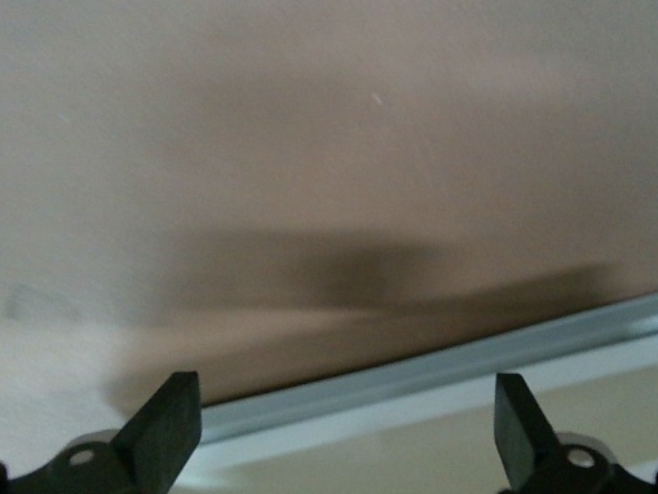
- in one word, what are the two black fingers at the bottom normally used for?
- grasping
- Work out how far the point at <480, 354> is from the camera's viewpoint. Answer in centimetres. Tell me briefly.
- Somewhere near 20.5 cm.
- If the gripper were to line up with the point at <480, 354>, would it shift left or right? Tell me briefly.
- Right.
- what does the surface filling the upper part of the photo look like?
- it's a plain brownish-beige surface with soft, dark shadows across it.
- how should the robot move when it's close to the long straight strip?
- slowly, without bumping it
